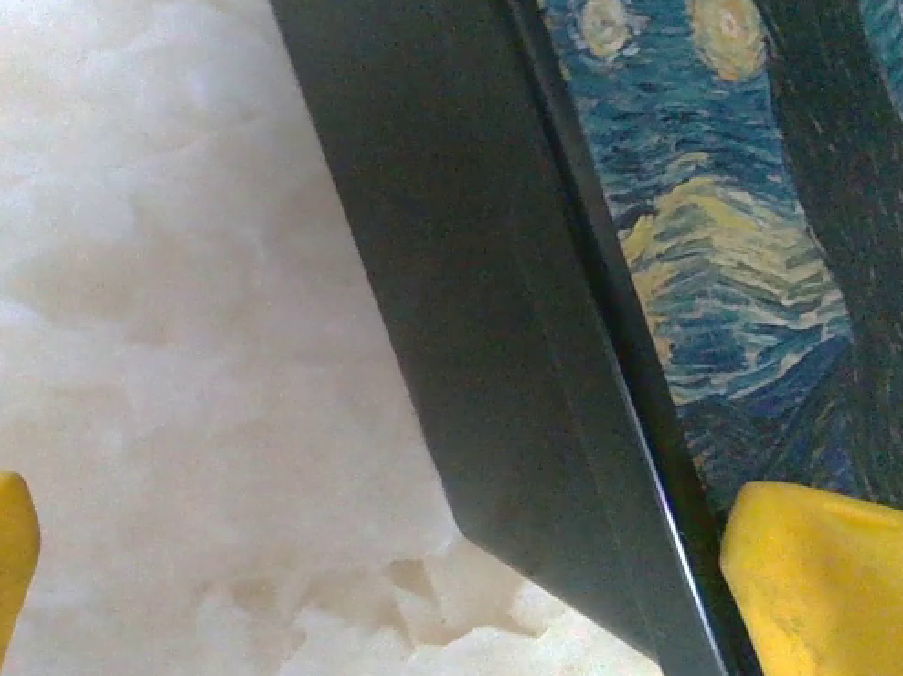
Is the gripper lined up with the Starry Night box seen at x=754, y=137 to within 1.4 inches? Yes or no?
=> no
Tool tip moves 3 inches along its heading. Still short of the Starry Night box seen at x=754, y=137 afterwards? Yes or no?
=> no
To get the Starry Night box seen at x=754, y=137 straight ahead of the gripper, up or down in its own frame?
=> up
